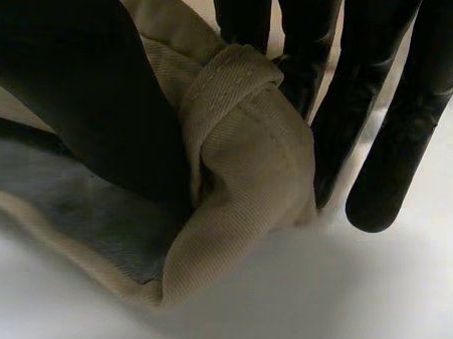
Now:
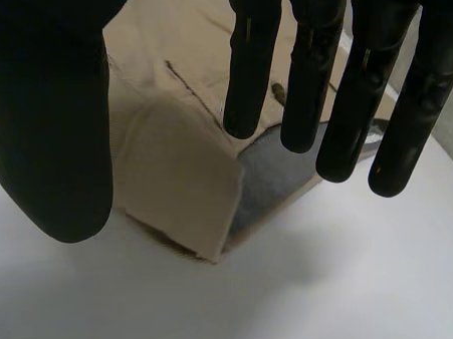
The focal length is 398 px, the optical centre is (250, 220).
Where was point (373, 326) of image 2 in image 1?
out of view
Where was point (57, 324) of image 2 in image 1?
out of view
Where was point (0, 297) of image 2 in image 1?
out of view
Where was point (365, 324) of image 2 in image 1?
out of view
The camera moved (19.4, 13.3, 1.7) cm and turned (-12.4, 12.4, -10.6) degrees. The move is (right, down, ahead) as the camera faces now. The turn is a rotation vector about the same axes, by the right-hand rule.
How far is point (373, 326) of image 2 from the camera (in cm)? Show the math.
Match in image 1: out of view, so can't triangulate
Depth by eye ≈ 19.5 cm
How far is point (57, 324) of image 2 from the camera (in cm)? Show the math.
Match in image 1: out of view, so can't triangulate
Depth by eye ≈ 10.9 cm
